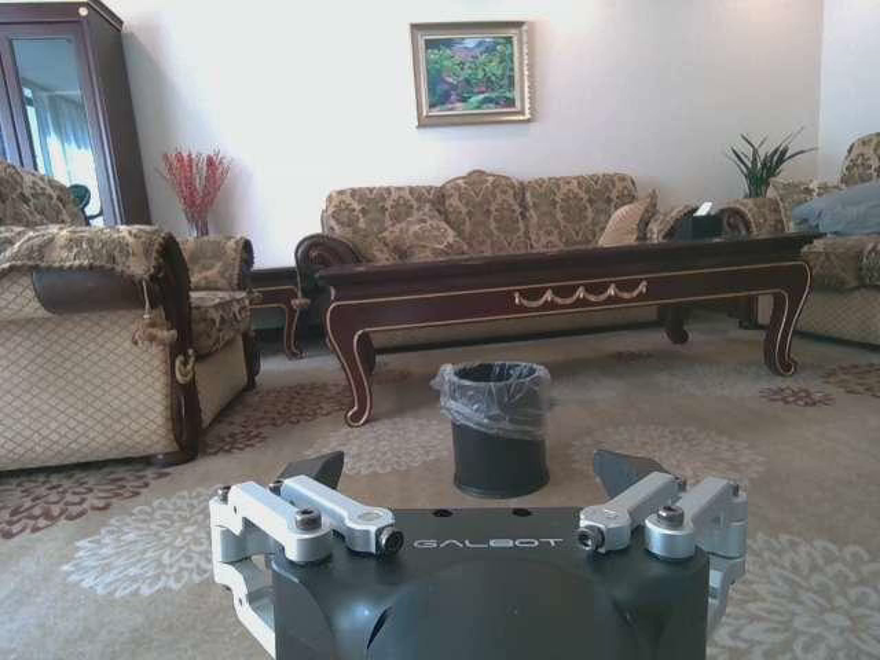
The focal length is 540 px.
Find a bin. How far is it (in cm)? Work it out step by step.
Pixel: (495, 431)
Opposite edges: (451, 429), (545, 429)
Span in the image = 545 - 451 = 94 px
Real span ≈ 20.4 cm
Depth = focal length · real span / span in the image = 540 · 20.4 / 94 = 117.2 cm
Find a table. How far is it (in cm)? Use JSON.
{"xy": [578, 275], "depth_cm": 178.0}
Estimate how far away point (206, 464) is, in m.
1.537
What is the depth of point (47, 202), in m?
1.986
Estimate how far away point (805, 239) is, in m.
1.819
